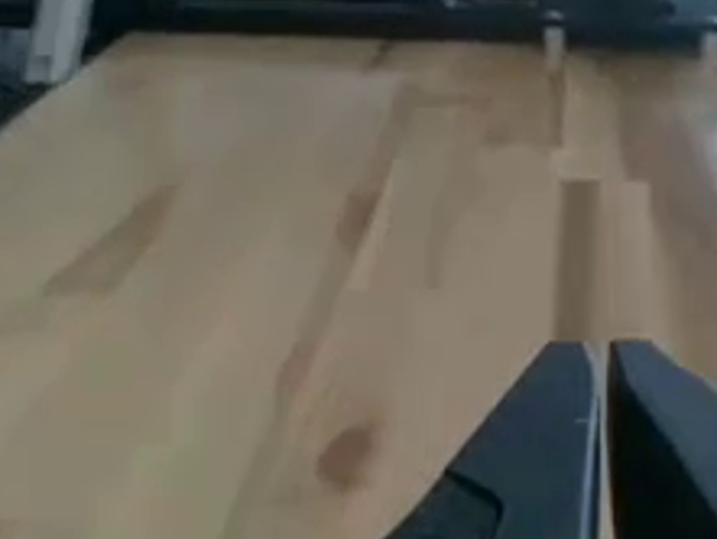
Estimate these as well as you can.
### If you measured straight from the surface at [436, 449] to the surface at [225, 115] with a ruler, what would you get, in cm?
It's about 32.5 centimetres.

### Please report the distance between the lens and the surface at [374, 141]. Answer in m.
I'd estimate 0.582 metres.

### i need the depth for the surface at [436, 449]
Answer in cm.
I'd say 35.6 centimetres.

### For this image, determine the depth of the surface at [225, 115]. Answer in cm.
About 62.5 centimetres from the camera.

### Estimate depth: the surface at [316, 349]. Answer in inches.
Somewhere near 16.3 inches.

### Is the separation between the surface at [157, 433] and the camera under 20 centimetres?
nope

